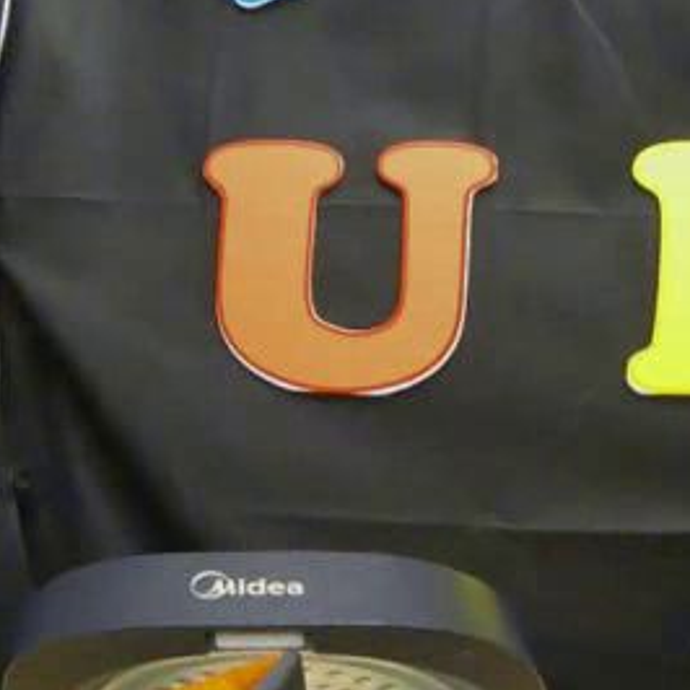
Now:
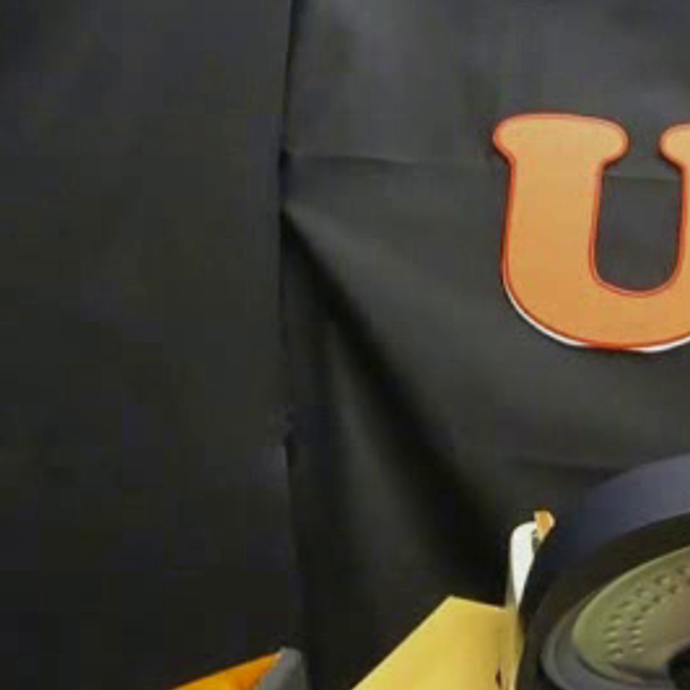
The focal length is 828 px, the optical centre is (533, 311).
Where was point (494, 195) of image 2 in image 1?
[205, 231]
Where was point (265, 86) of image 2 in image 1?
out of view
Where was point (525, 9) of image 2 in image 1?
[241, 27]
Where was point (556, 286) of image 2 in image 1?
[272, 327]
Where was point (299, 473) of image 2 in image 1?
[45, 533]
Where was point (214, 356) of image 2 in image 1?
out of view
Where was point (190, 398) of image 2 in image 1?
out of view
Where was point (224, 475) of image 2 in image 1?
out of view
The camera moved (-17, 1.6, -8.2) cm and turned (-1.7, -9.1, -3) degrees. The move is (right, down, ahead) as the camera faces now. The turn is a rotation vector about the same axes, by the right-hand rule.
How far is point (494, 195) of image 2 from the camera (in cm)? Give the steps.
In image 1: (205, 231)
Lens distortion: too large to triangulate
Depth by eye ≈ 99.2 cm
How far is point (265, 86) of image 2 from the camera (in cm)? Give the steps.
In image 1: out of view, so can't triangulate
Depth by eye ≈ 96.0 cm
